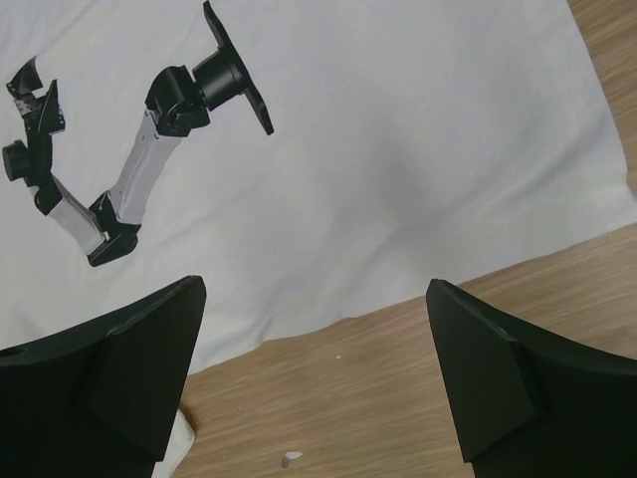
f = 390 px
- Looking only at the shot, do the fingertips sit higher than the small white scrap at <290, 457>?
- Yes.
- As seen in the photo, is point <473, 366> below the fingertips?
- Yes.
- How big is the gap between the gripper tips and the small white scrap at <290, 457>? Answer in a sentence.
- The distance separating the small white scrap at <290, 457> from the fingertips is 9.9 inches.
